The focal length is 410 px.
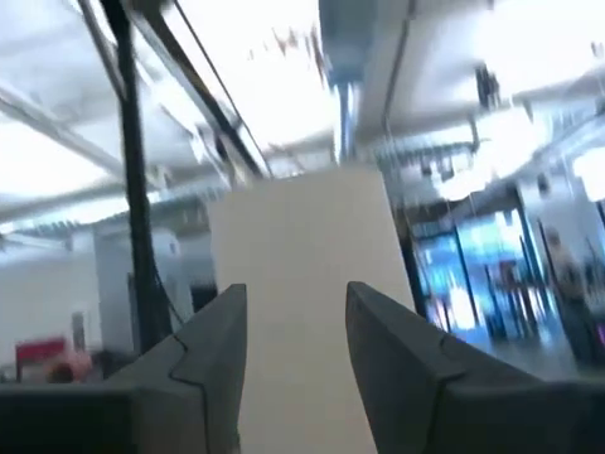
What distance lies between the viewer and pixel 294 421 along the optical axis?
0.859ft

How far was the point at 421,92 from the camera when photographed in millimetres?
4242

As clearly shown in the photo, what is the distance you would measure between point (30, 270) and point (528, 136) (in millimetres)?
6482

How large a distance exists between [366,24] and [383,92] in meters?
1.15

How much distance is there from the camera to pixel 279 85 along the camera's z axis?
3.42 m

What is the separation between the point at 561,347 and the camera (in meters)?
4.68

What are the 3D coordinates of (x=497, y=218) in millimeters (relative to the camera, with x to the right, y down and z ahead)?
(2387, -100, 5296)

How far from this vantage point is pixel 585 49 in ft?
13.27

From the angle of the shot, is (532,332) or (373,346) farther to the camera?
(532,332)

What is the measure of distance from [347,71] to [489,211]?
293.5 centimetres

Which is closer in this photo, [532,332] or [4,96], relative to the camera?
[4,96]

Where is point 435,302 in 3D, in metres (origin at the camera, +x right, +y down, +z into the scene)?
(1.668, 0.954, 5.361)

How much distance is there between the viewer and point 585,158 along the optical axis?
4918 millimetres

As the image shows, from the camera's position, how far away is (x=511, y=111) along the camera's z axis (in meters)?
4.78

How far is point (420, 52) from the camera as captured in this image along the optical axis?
3.67 m

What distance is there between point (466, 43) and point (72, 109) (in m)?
3.57

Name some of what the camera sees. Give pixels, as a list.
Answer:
- shade (301, 240)

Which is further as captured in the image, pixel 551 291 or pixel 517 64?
pixel 551 291
